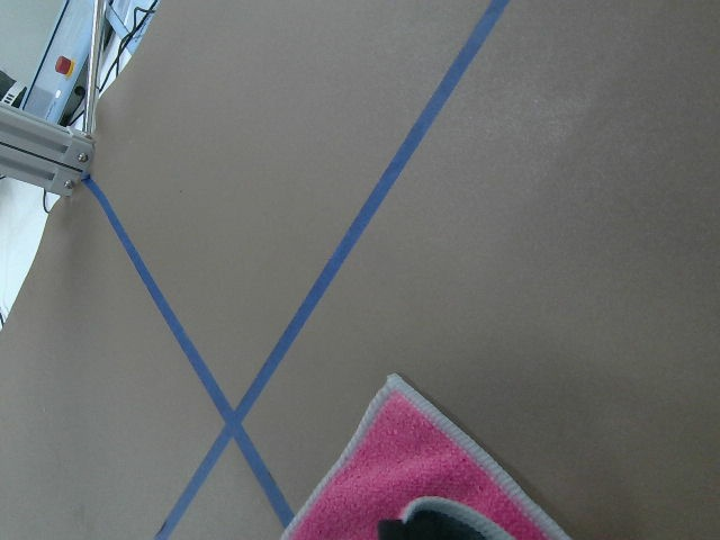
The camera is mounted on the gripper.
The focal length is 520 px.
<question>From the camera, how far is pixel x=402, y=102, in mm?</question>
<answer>290 mm.</answer>
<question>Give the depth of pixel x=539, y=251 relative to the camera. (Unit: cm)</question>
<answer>Close to 22.2 cm.</answer>
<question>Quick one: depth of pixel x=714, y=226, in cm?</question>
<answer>Close to 18.3 cm.</answer>
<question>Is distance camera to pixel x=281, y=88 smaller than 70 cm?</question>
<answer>yes</answer>
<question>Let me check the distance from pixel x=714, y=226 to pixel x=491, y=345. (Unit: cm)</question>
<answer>Best guess: 9.4 cm.</answer>
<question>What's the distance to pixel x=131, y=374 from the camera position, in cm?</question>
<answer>About 40.8 cm.</answer>
